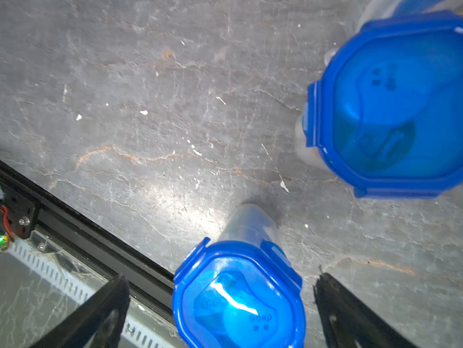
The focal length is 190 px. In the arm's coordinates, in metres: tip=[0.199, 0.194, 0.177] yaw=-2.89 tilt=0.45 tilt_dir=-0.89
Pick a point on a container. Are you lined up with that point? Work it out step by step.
Container: at (237, 301)
Going straight down, the gripper lands at: (231, 260)
Offset right in the picture ≈ 0.004 m
Offset up in the picture ≈ -0.024 m
Picture right, in the arm's axes = (cos(yaw), sin(yaw)) = (cos(-2.89), sin(-2.89)) = (-0.969, -0.249)
Picture up, in the arm's axes = (-sin(yaw), cos(yaw)) = (0.249, -0.969)
Move = offset right · picture right + offset up · picture up = 0.004 · (-0.969, -0.249) + (-0.024) · (0.249, -0.969) = (-0.010, 0.022) m
Goal = tip + move = (0.199, 0.194) + (-0.010, 0.022) = (0.189, 0.216) m
Length of the move = √((-0.010)² + 0.022²) = 0.024 m
Lined up (within 0.02 m)? 0.024 ≥ 0.02, so no
